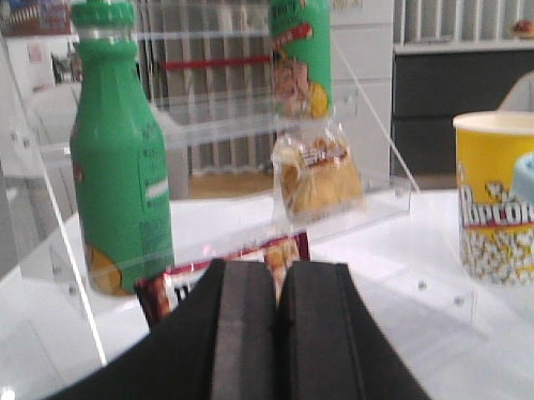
1. The green bottle at <116, 139>: how wide? Use a full sentence.
The span of the green bottle at <116, 139> from edge to edge is 6.3 centimeters.
2. Report the longest visible dimension of the green bottle at <116, 139>. Use a full sentence.
The longest measurement of the green bottle at <116, 139> is around 20.1 centimeters.
3. Which one's nearer, the green bottle at <116, 139> or the popcorn cup at <499, 224>? Use a full sentence.
Of the green bottle at <116, 139> and the popcorn cup at <499, 224>, the one in front from the camera's view is the green bottle.
4. Next, the distance between the popcorn cup at <499, 224> and the green bottle at <116, 139>. Use a full sentence.
As the crow flies, the popcorn cup at <499, 224> to the green bottle at <116, 139> is 41.7 centimeters.
